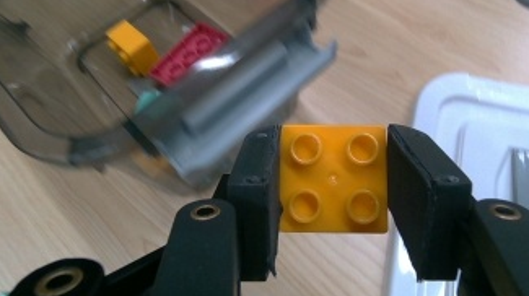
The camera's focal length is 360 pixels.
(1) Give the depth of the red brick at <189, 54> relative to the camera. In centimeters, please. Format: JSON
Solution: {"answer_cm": 28.9}
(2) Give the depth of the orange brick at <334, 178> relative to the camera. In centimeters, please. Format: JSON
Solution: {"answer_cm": 9.8}
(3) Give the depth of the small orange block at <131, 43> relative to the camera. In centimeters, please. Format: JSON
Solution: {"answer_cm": 26.8}
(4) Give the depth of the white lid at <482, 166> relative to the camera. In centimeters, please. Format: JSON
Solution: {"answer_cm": 24.7}
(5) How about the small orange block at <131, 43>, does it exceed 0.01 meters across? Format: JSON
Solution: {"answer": true}
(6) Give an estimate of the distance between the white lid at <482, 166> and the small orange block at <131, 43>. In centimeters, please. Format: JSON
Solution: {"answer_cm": 27.3}
